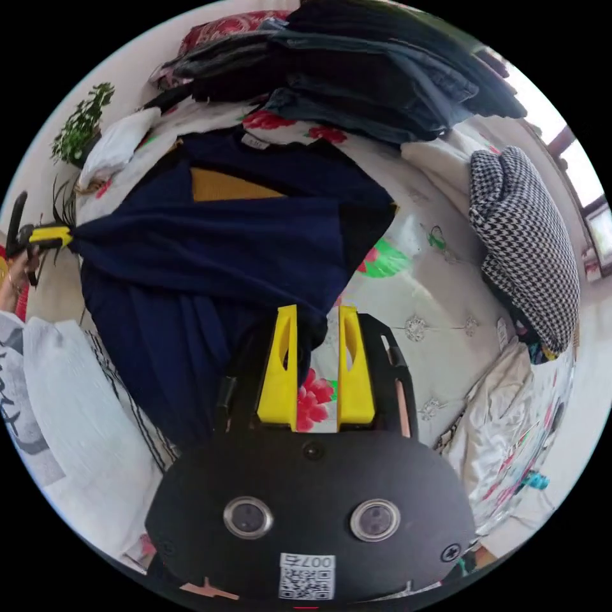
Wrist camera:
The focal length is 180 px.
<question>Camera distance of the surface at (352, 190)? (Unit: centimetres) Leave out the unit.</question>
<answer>23.2</answer>
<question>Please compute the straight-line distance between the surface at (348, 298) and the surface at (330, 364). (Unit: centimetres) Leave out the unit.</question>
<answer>8.5</answer>
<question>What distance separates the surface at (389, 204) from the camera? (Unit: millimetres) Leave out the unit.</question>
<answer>228</answer>
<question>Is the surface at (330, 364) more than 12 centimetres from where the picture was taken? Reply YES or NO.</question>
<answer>YES</answer>
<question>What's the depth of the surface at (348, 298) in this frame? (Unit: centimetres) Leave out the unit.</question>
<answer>22.0</answer>
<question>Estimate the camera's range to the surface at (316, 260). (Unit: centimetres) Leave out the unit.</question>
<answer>21.3</answer>
